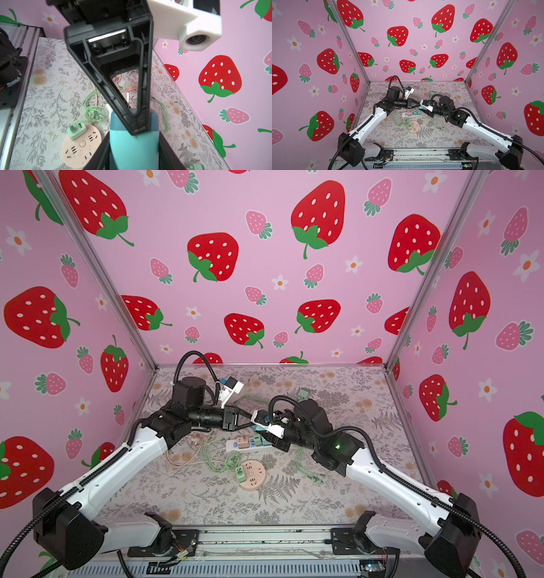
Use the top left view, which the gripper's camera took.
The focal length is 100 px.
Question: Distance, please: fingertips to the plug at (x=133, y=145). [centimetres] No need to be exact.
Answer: 2

